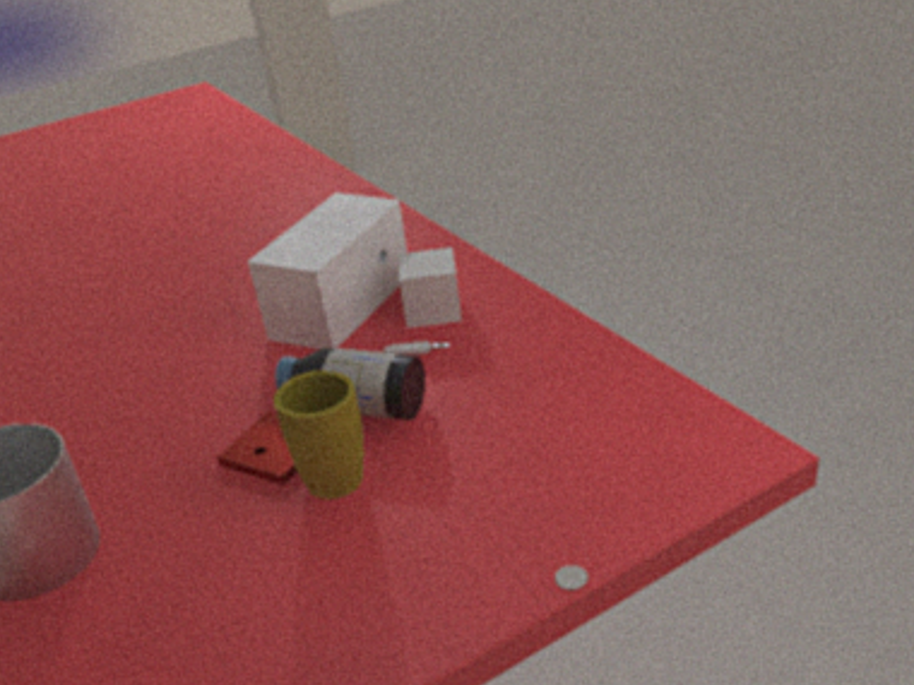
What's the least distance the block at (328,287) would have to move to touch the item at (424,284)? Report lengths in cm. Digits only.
2
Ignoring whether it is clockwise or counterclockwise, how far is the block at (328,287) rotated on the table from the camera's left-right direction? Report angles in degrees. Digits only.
64
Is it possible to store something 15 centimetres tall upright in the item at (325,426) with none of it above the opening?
no
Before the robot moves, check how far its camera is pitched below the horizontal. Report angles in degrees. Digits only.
32
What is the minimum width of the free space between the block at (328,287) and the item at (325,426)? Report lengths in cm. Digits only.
16
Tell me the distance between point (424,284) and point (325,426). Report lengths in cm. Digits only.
25
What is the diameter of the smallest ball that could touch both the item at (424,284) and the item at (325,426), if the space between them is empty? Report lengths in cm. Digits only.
19
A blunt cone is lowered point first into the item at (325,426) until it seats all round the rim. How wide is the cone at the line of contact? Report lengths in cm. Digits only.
5
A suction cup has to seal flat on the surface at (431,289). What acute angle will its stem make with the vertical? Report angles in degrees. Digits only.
89
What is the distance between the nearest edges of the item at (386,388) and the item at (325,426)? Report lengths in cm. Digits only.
4
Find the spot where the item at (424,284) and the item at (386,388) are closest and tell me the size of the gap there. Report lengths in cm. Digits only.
10
